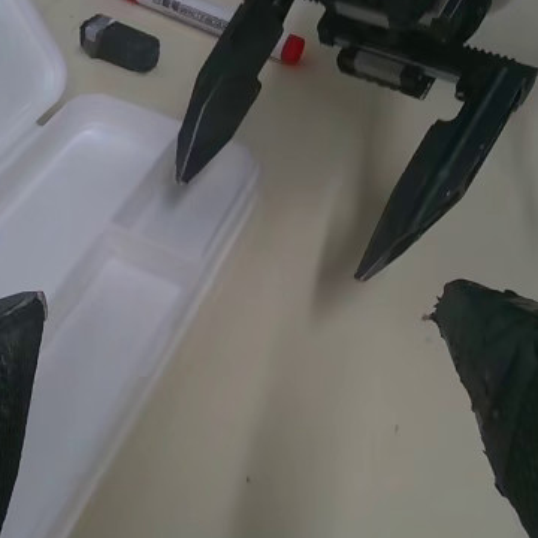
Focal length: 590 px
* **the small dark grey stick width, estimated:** 1.9 cm.
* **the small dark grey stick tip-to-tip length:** 4.1 cm.
